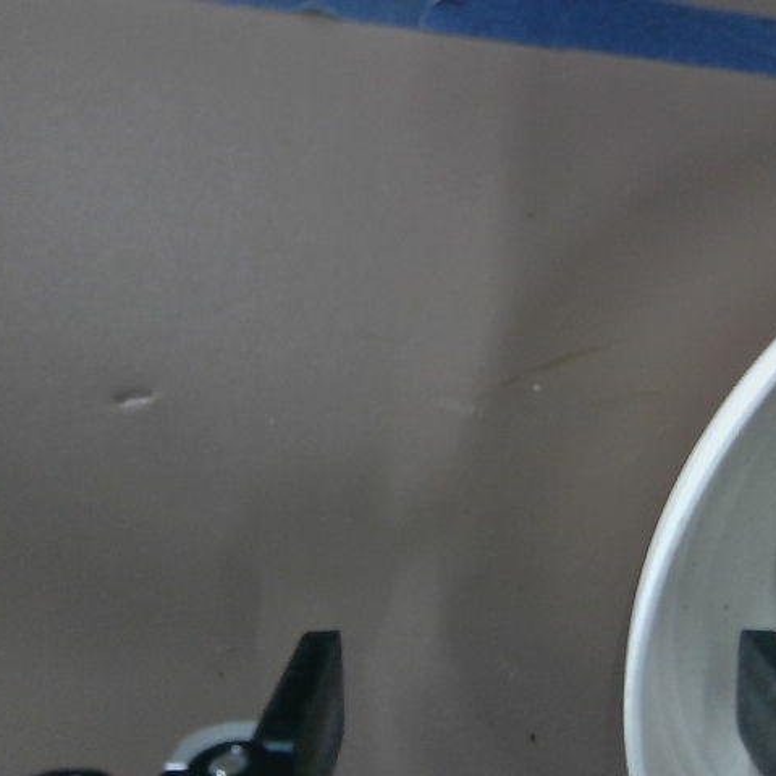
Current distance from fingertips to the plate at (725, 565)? 0.048m.
